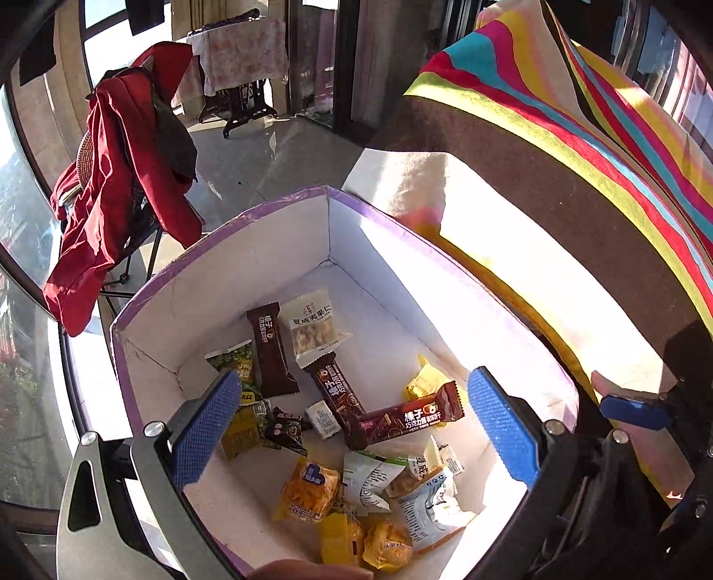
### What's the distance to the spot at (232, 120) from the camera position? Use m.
1.36 m.

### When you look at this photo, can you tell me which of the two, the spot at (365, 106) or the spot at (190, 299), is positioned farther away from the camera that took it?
The spot at (365, 106).

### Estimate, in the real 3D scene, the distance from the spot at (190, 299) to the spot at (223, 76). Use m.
1.52 m.

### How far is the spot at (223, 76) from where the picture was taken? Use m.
1.01 m.

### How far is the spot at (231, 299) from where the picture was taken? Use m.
0.27 m.

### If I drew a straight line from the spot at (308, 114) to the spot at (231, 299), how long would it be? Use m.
1.77 m.

